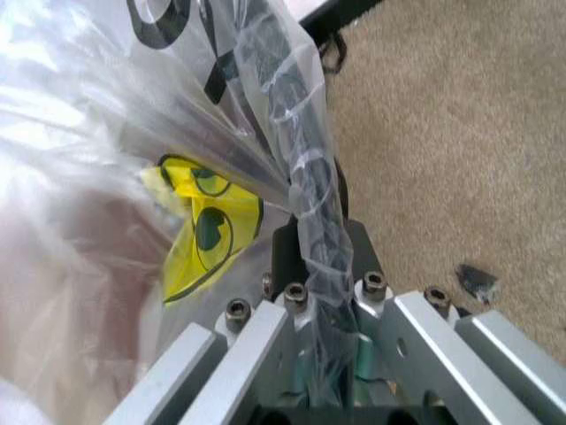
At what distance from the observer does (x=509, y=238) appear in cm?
33.6

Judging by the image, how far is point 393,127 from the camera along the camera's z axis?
1.390ft

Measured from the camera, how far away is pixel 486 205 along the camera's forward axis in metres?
0.353

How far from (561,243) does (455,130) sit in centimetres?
15.0

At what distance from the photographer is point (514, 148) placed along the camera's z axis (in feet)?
1.159

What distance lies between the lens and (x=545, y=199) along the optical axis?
330 millimetres

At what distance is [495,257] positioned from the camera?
0.338 m

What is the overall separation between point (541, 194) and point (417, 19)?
0.252 m

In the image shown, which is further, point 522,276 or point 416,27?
point 416,27

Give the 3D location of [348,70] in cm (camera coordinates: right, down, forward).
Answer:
(11.1, -17.9, 47.3)

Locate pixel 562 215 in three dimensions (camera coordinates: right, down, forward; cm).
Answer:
(31.8, 0.1, 32.1)

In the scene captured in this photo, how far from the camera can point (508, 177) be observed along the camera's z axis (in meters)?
0.350

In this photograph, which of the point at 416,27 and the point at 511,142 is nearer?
the point at 511,142

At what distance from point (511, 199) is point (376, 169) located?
163mm

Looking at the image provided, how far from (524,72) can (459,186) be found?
13.7cm

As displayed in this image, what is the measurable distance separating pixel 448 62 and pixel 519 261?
0.222 metres

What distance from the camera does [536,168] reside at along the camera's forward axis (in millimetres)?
340

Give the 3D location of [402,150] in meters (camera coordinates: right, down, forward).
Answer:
(0.175, -0.070, 0.411)

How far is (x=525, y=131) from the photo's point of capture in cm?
35.2

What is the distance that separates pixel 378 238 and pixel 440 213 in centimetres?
8.1

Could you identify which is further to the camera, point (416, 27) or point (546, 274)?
point (416, 27)
